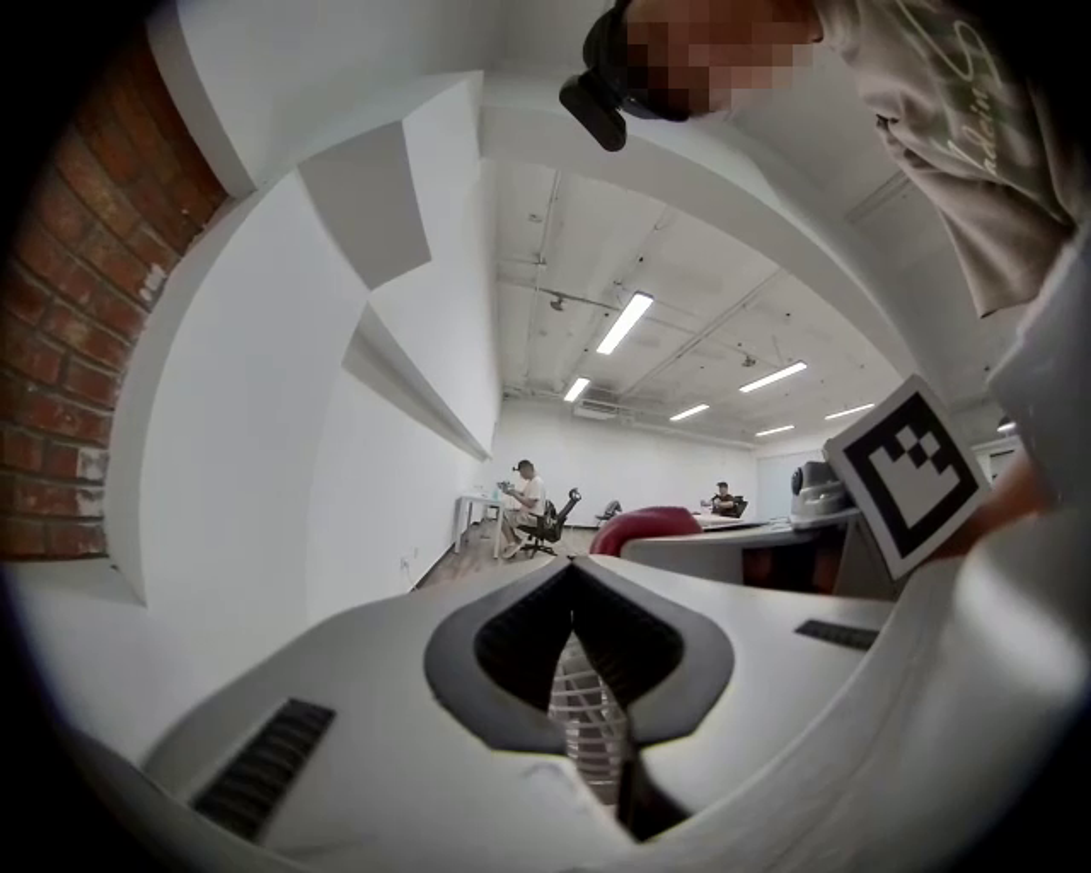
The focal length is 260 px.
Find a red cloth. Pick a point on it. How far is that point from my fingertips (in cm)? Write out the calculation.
Where the fingertips would meet: at (586, 545), depth ≈ 11.0 cm
Red cloth: at (657, 519), depth ≈ 15.2 cm
Forward = object depth - fingertip depth = 15.2 - 11.0 = 4.2 cm
Right of the fingertips ≈ 4.8 cm
Down from the fingertips ≈ 0.5 cm
Distance = √(forward² + right² + down²) = √(4.2² + 4.8² + 0.5²) = 6.4 cm
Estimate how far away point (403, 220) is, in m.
0.451
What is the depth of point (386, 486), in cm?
119.6
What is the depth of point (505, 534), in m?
3.162
